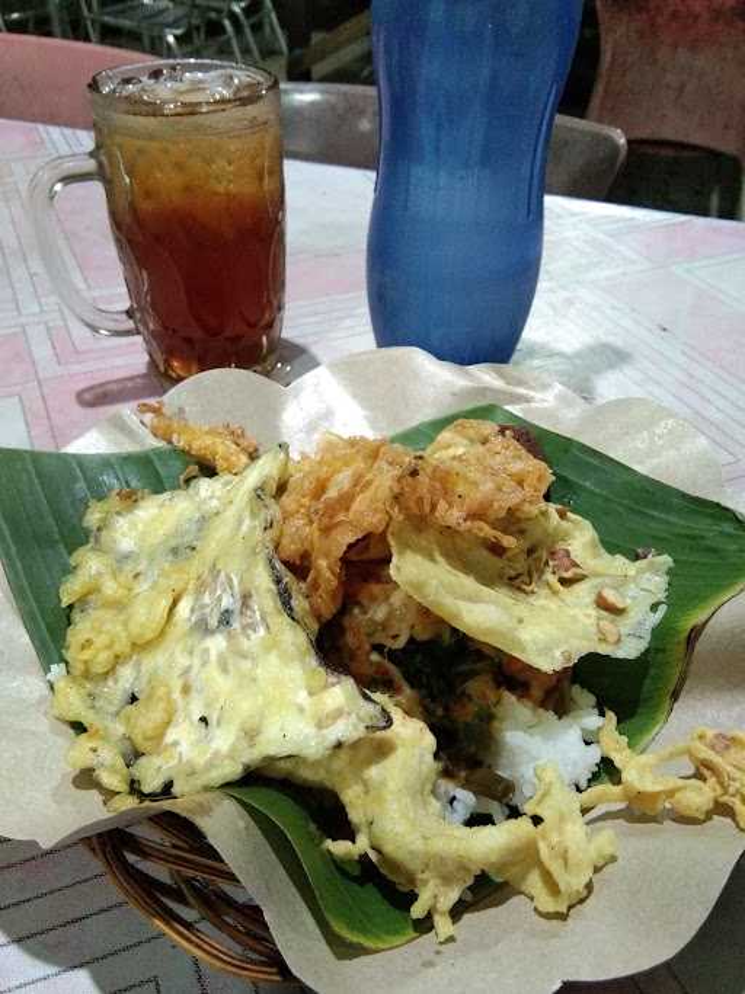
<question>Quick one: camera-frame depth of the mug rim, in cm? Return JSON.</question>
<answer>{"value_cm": 55.1}</answer>
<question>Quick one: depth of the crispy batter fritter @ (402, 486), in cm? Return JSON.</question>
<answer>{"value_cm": 44.8}</answer>
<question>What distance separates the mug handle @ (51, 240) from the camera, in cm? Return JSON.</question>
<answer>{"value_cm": 61.6}</answer>
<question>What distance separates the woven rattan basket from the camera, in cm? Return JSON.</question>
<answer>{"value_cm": 42.2}</answer>
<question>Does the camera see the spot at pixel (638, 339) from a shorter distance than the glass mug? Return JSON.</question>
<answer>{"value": false}</answer>
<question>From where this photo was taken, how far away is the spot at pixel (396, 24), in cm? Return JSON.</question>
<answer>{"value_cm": 55.2}</answer>
